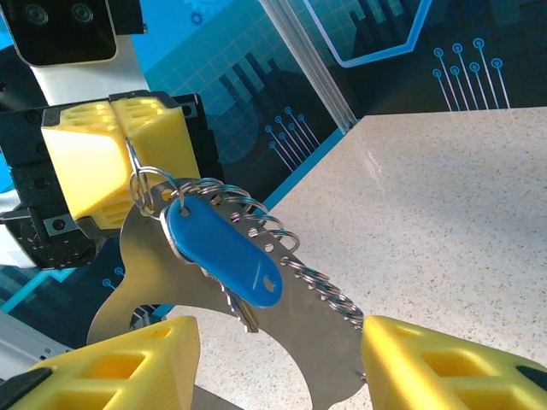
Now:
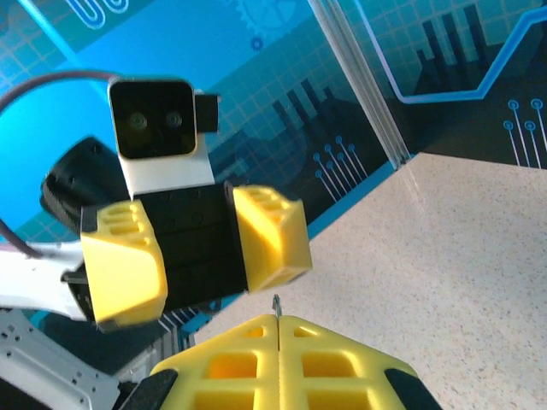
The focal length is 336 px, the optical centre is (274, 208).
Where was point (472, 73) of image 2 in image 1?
[400, 27]
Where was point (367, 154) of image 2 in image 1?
[316, 122]
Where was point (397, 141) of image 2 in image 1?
[342, 107]
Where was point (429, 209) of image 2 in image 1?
[377, 161]
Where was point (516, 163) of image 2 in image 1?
[449, 109]
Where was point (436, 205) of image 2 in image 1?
[383, 156]
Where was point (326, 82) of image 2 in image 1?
[270, 54]
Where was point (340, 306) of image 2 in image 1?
[304, 258]
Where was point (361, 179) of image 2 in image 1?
[314, 148]
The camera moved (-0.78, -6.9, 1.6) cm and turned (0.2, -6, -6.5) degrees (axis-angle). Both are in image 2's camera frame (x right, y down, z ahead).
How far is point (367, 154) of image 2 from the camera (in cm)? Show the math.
In image 1: (316, 122)
Lens distortion: small
With the camera's turn undone = (316, 122) rotated by (-0.2, 6, 6.5) degrees = (362, 129)
Disparity in y = 129 − 154 = -25 px
Pixels from centre = 129 − 208 = -79 px
Depth = (focal length × move down − pixels from centre × move ahead) ÷ disparity = (336 × (-6.9) − (-79) × 1.6) ÷ (-25) = (-2318.4 − (-126.4)) ÷ (-25) = -2192 ÷ (-25) = 87.7 cm
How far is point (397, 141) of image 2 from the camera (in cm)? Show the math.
In image 1: (342, 107)
Lens distortion: small
With the camera's turn undone = (342, 107) rotated by (-0.2, 6, 6.5) degrees = (391, 116)
Disparity in y = 116 − 141 = -25 px
Pixels from centre = 116 − 208 = -92 px
Depth = (focal length × move down − pixels from centre × move ahead) ÷ disparity = (336 × (-6.9) − (-92) × 1.6) ÷ (-25) = (-2318.4 − (-147.2)) ÷ (-25) = -2171.2 ÷ (-25) = 86.8 cm
